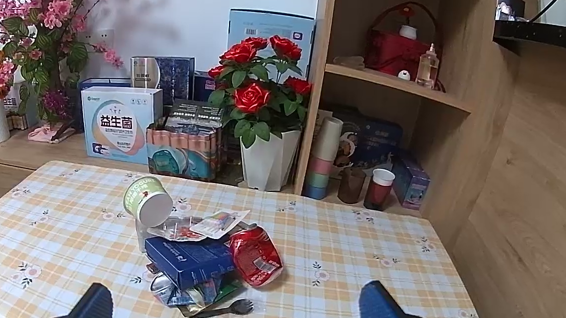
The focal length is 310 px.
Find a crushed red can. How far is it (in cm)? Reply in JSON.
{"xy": [255, 255], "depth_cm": 52.5}
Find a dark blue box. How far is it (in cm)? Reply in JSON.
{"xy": [193, 262], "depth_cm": 47.5}
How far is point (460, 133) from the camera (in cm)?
65.4
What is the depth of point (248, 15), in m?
0.846
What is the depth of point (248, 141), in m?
0.703
